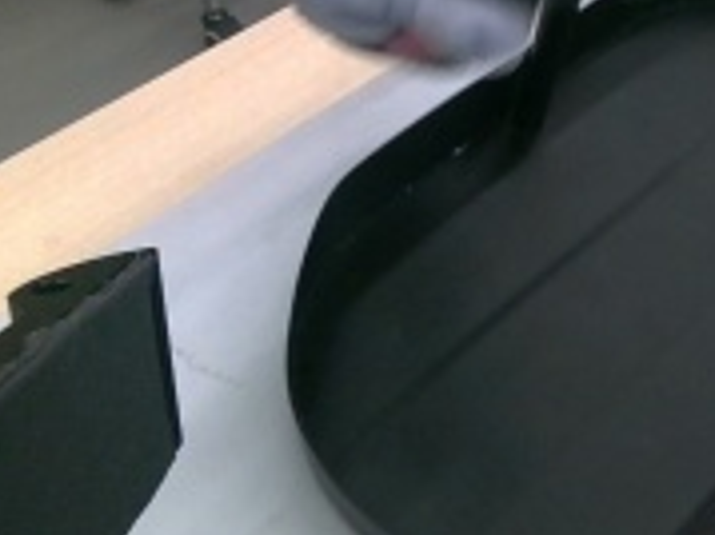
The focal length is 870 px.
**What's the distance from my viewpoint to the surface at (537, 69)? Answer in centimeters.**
29.2 cm

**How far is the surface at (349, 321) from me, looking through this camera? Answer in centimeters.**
27.6 cm

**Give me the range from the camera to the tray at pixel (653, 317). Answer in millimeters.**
274 mm

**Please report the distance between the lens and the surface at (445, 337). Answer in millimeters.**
273 mm

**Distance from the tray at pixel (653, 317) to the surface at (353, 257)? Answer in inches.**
3.9 in

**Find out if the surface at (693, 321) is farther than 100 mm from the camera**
yes

